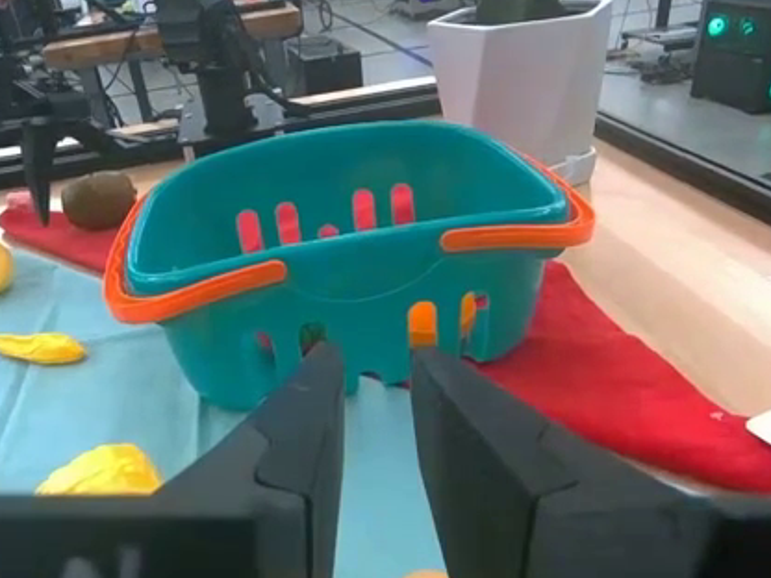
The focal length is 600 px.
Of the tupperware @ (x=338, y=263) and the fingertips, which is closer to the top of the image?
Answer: The tupperware @ (x=338, y=263)
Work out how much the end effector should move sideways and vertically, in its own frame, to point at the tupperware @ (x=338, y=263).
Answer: Left: 0.6 cm, down: 3.4 cm
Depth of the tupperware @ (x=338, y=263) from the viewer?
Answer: 26.1 cm
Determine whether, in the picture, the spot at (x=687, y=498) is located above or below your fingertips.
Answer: Below
